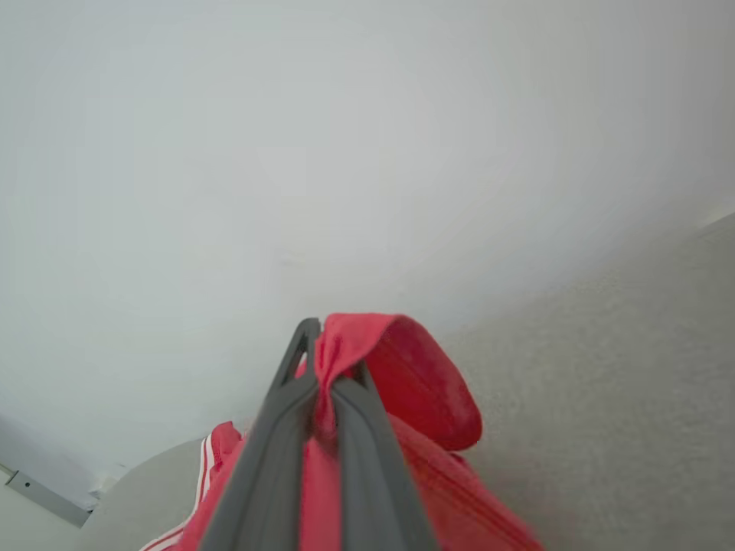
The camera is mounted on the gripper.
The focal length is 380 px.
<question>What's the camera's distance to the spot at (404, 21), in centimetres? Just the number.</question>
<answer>41.5</answer>
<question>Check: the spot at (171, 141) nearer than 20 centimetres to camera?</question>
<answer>No</answer>
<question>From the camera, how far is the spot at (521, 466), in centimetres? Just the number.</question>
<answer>23.4</answer>
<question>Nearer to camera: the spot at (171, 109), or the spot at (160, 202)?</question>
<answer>spot at (171, 109)</answer>
